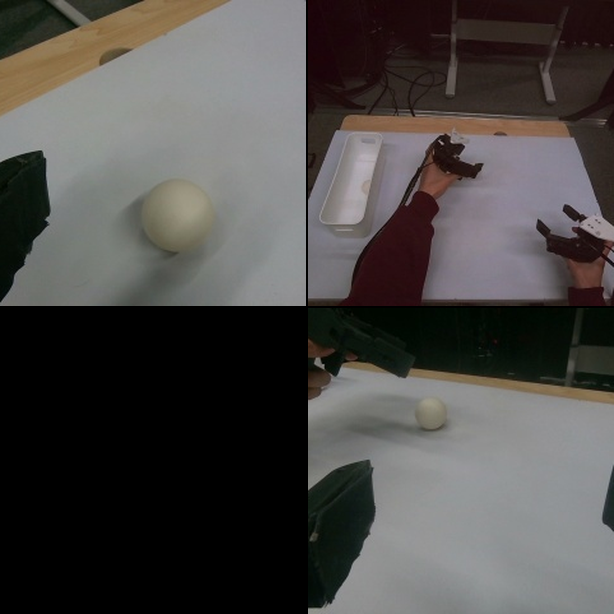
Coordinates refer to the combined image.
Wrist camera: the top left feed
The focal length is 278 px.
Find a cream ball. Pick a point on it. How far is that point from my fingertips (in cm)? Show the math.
Where the fingertips would meet: at (179, 171), depth ≈ 11.4 cm
Cream ball: at (176, 214), depth ≈ 14.1 cm
Forward = object depth - fingertip depth = 14.1 - 11.4 = 2.7 cm
Right of the fingertips ≈ 0.1 cm
Down from the fingertips ≈ 2.4 cm
Total distance = sqrt(forward^2 + right^2 + down^2) = sqrt(2.7^2 + 0.1^2 + 2.4^2) = 3.6 cm
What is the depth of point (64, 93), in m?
0.237
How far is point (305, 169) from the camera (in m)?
0.204
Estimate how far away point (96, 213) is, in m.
0.175
